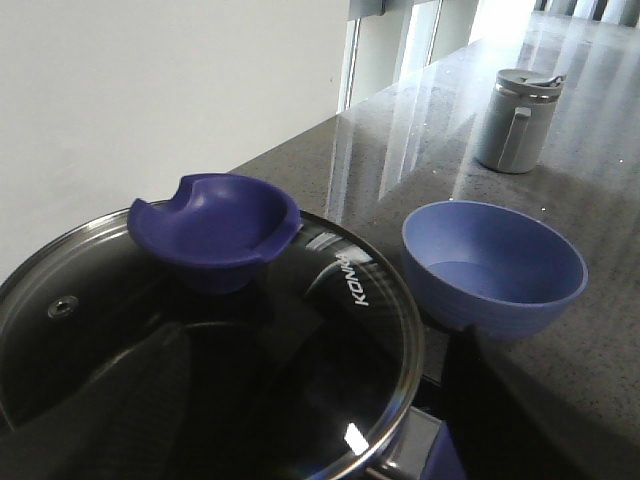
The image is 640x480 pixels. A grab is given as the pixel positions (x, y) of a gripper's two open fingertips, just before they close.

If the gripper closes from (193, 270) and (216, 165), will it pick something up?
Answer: No

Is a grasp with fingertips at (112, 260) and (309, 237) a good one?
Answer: Yes

